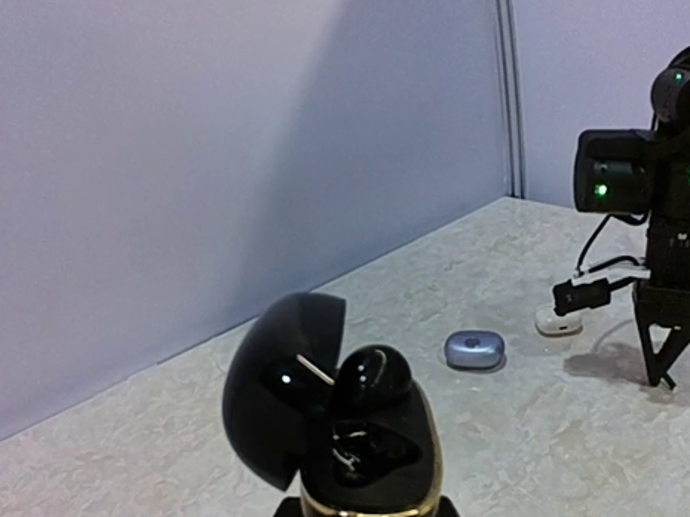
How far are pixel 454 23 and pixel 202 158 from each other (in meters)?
0.530

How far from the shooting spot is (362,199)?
2.556 ft

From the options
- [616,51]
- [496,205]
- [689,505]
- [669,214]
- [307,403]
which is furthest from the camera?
[496,205]

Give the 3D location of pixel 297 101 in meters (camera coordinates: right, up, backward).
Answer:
(-0.066, 0.214, -0.668)

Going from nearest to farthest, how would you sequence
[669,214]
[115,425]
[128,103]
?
[669,214] → [115,425] → [128,103]

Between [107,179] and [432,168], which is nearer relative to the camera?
[107,179]

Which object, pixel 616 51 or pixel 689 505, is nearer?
pixel 689 505

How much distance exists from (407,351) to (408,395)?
0.477m

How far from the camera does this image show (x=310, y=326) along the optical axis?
0.086 metres

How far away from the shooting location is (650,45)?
27.35 inches

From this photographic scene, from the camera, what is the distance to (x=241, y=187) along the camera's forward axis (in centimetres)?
64.5

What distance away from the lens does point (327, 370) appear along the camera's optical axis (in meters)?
0.080

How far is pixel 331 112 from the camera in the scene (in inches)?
27.87

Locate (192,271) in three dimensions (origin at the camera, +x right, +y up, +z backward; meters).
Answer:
(-0.195, -0.016, -0.625)

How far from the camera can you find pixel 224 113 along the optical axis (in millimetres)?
607

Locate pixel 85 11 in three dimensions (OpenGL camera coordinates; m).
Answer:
(-0.293, 0.275, -0.469)

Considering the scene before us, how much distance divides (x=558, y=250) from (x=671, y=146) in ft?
1.314

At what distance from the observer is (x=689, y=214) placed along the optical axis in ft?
1.141

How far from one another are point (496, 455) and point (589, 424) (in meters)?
0.092

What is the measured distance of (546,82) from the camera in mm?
896

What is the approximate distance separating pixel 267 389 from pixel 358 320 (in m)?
0.560

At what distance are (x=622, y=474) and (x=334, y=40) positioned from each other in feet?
2.111

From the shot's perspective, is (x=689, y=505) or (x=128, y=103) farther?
(x=128, y=103)
